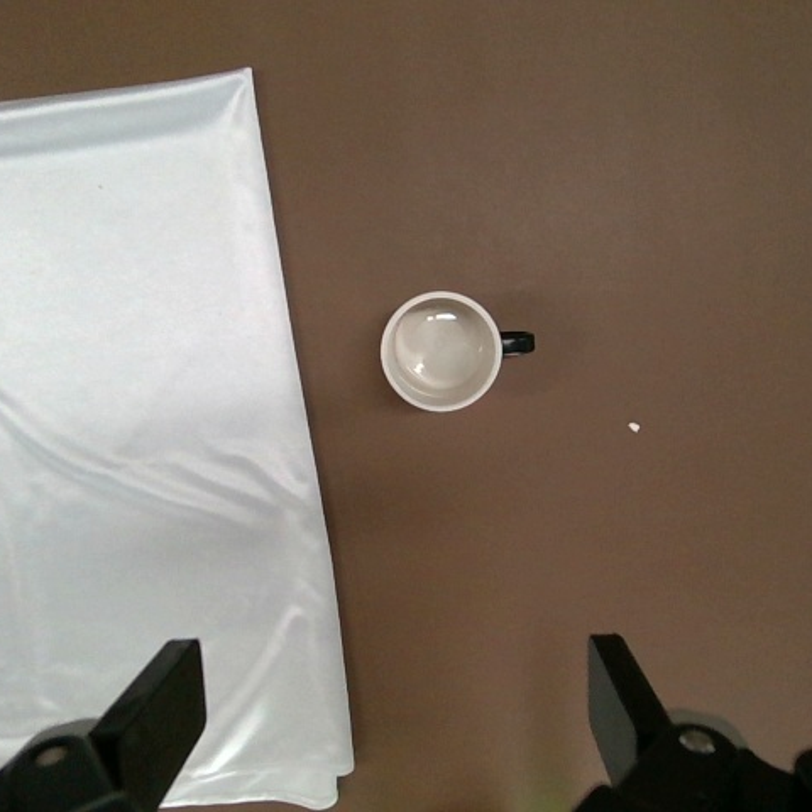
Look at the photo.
what correction lines the end effector up with the small dark handle? horizontal and vertical
In millimetres, please. Roughly is fine.
Answer:
right: 81, up: 70
How far should the end effector advance along its axis to be level with the small dark handle in millimetres? Roughly is fine.
Answer:
415
Does the mug sit on the left-hand side of the gripper in this picture? Return a boolean.
Answer:
False
What distance along the pointing axis separates the jaws from the mug in millimetres? Roughly is fine.
Answer:
439
